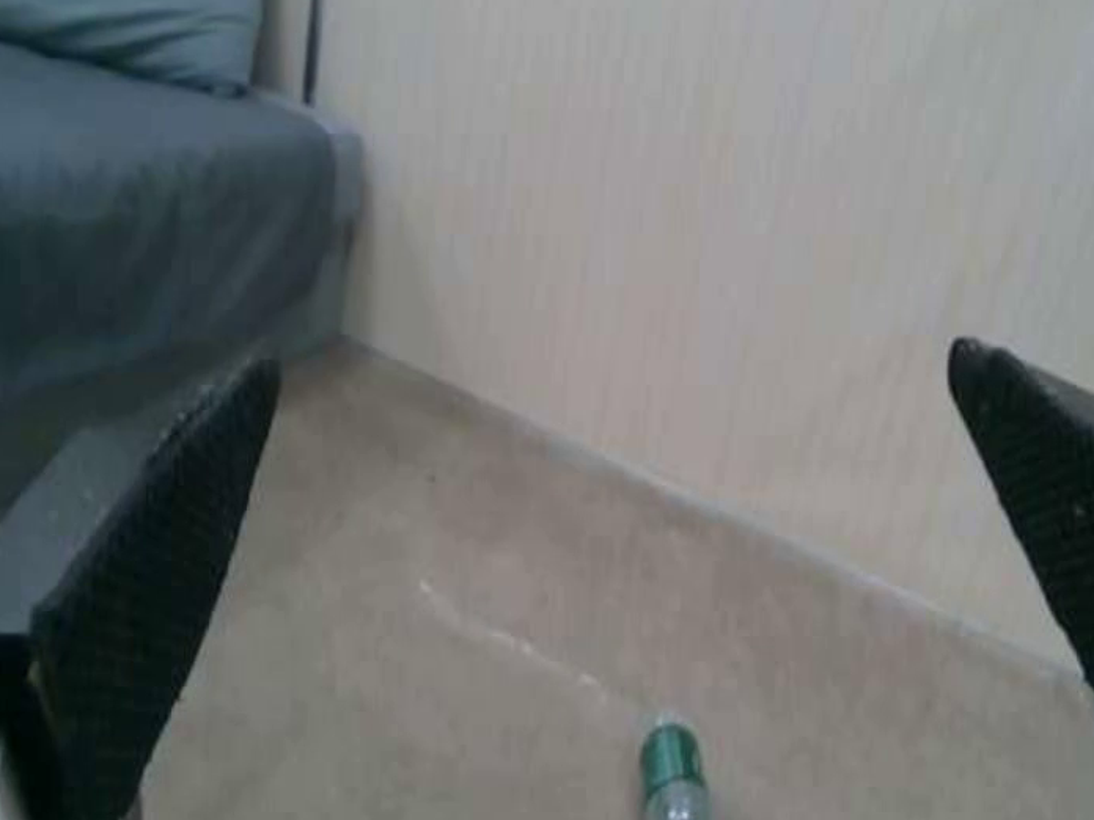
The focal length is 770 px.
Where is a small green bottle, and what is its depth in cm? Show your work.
Pixel: (670, 779)
Endpoints: (641, 790), (705, 784)
Apparent size = sqrt((705 - 641)^2 + (790 - 784)^2) = 64 px
Actual size: about 5.3 cm
Depth = focal length * actual size / apparent size = 770 * 5.3 / 64 = 63.8 cm
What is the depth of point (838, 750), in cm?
80.3
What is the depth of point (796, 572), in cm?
108.3
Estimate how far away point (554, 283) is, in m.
1.20
